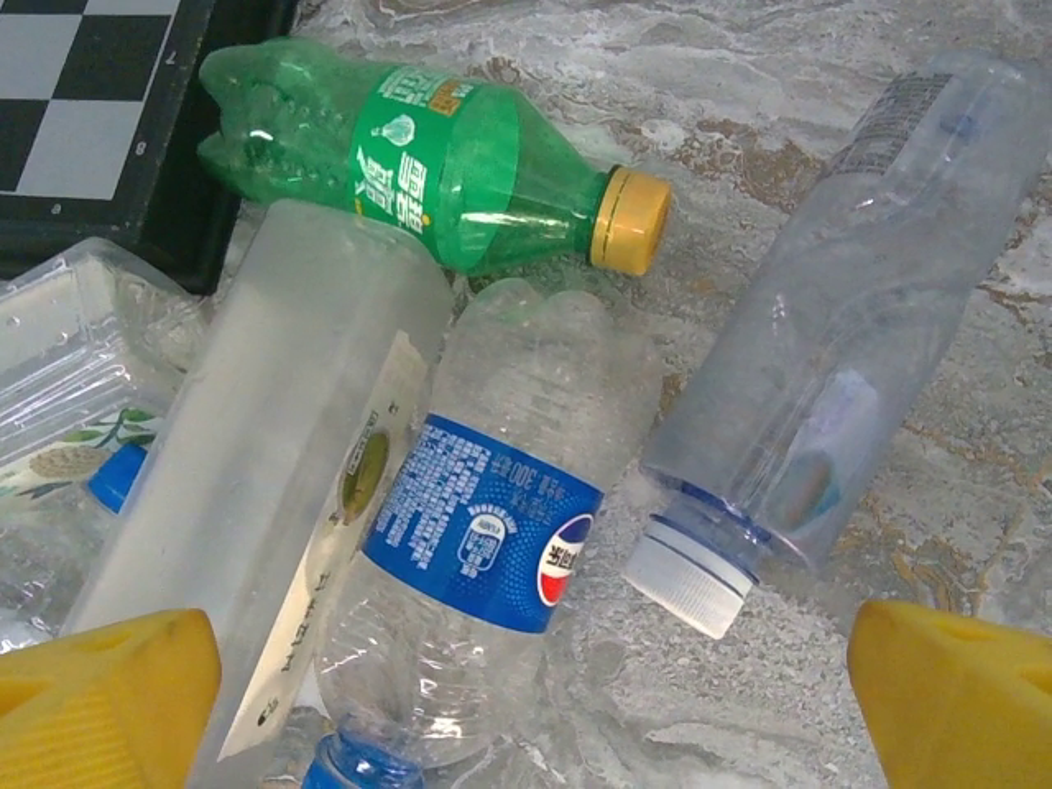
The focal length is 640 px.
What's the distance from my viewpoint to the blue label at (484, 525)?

15.6 cm

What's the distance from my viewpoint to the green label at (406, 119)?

18.8 cm

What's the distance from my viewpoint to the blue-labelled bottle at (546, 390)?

16.3 cm

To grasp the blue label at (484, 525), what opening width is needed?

5.2 cm

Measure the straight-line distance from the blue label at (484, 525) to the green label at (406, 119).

12.0 cm

